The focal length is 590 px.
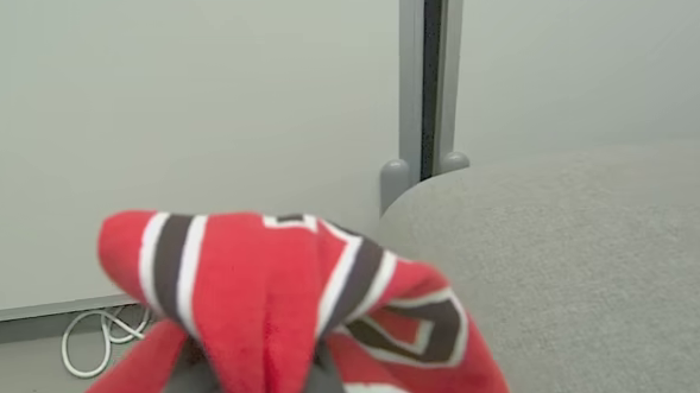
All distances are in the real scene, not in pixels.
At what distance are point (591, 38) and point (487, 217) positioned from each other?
0.433m

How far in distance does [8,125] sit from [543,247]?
634mm

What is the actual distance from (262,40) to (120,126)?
8.15 inches

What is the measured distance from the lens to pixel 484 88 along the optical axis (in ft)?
2.568

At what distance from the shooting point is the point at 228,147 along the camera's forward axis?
0.753m

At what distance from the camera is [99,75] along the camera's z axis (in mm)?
681

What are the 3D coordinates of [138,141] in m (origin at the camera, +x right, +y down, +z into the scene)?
(-0.271, -0.072, 0.726)

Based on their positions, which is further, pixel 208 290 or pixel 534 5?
pixel 534 5

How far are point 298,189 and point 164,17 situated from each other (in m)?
0.278

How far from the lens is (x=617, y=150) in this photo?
1.785 feet

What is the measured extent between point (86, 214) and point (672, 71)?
2.580 ft

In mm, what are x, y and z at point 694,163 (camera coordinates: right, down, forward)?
(262, -24, 487)

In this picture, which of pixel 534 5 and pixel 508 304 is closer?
pixel 508 304

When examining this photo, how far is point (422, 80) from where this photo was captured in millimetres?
767

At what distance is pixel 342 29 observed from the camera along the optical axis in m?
0.714

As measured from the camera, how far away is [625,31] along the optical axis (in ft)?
2.543

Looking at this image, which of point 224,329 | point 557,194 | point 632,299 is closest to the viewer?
point 224,329

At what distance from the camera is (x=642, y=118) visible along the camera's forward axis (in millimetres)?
839

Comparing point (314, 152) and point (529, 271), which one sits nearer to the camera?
point (529, 271)

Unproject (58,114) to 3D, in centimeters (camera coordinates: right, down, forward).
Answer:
(-36.2, -10.5, 69.1)

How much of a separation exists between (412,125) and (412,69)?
0.073 meters

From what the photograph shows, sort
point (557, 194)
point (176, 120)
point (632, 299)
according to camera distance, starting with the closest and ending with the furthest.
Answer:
point (632, 299), point (557, 194), point (176, 120)

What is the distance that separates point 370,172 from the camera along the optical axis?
80.8cm
